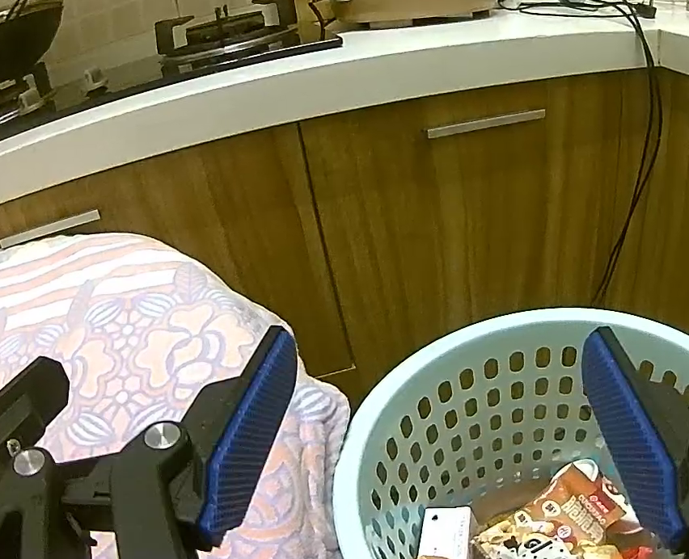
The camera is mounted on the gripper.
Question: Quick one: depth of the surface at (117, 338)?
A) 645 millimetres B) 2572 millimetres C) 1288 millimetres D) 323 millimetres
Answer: D

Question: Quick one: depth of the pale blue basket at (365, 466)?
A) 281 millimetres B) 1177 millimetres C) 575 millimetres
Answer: A

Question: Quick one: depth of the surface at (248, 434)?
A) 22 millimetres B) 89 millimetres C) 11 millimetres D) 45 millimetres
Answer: B

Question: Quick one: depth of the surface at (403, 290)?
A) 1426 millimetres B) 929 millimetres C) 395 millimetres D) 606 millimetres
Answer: D

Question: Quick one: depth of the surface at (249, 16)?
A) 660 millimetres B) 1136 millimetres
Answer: A

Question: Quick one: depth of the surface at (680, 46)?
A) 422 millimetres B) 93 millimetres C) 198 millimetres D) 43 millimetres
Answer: A

